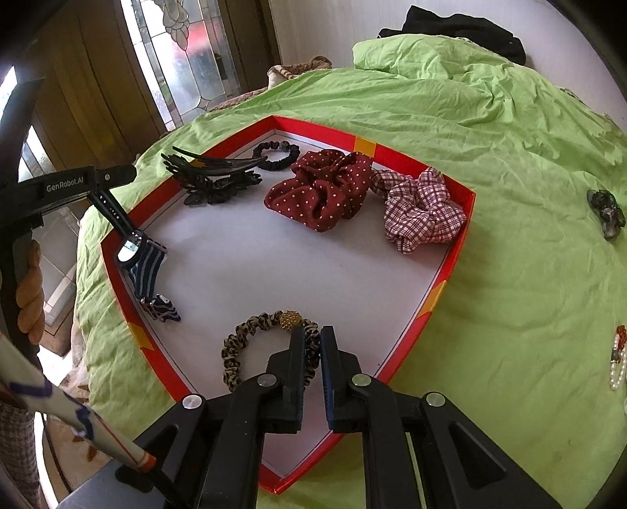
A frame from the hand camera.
I need to know: is pixel 229,349 nearer the camera than pixel 453,192 is? Answer yes or no.
yes

Compute the depth of pixel 461,108 in camera coordinates. I need it in cm. A rough figure will do. Just the number.
30

Please compare pixel 152,328 and pixel 288,156 and say which is nearer to the camera.
pixel 152,328

Tell me the distance from the viewpoint to pixel 353,269. I need it in cm. A rough figure will do. Just the number.
17

Where along the depth axis is pixel 241,259, counting from the camera in cm? A rough figure will do. Just the number.
18

